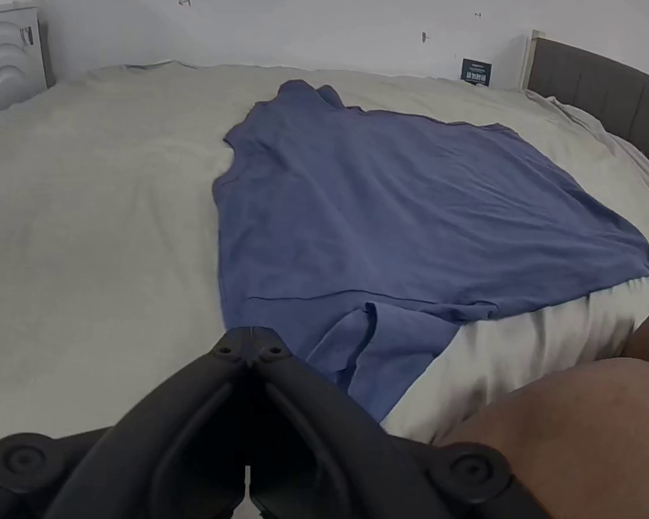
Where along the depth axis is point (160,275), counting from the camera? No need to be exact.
Its depth is about 26 cm.
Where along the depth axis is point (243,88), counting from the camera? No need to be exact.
Its depth is about 70 cm.
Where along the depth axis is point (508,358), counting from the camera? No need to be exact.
Its depth is about 25 cm.
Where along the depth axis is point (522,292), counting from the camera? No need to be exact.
Its depth is about 30 cm.
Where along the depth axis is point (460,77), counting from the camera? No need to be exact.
Its depth is about 125 cm.
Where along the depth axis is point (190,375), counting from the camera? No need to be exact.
Its depth is about 8 cm.
